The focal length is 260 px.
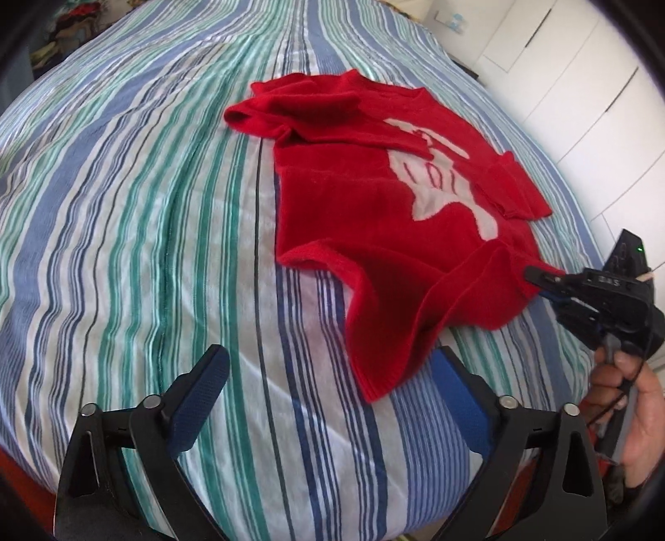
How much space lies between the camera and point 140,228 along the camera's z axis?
142 mm

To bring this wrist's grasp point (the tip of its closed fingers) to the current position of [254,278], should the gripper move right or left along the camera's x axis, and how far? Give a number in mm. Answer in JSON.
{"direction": "left", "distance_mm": 44}

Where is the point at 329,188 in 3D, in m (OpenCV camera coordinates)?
(0.002, -0.064, 0.189)

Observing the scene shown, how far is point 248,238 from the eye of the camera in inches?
6.43

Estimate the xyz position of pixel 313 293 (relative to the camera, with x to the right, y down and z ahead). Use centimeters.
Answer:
(-0.8, 1.3, 15.9)

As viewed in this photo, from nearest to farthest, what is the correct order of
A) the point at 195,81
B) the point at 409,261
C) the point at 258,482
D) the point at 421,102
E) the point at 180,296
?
the point at 258,482 → the point at 180,296 → the point at 409,261 → the point at 195,81 → the point at 421,102

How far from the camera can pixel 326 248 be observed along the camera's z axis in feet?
0.47

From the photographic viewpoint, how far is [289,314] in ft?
0.49

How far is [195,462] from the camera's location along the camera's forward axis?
9.3 centimetres

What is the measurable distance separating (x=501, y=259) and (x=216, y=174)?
0.26 metres

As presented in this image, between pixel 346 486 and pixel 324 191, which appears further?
pixel 324 191

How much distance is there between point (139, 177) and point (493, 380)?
1.080 ft

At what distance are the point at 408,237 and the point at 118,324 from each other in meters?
0.22

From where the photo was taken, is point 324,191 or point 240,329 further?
point 324,191

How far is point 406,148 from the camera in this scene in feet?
0.82

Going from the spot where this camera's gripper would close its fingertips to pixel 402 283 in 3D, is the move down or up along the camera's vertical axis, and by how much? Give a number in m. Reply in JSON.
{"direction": "up", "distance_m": 0.028}

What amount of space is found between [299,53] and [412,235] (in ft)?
1.34

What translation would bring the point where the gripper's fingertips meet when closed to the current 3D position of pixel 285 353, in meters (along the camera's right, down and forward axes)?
(-0.023, 0.010, 0.008)

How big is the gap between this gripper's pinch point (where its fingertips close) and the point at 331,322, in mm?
24

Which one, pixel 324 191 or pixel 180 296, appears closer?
pixel 180 296

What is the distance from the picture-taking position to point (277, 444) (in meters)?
0.11

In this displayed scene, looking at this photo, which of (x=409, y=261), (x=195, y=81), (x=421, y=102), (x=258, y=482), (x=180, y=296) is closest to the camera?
(x=258, y=482)

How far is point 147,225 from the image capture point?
0.14 meters

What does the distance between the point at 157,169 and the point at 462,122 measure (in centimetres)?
46.0

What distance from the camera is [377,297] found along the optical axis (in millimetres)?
141

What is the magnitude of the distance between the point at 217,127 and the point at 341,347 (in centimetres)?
22.7

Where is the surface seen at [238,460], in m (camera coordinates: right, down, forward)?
(-0.046, 0.098, 0.101)
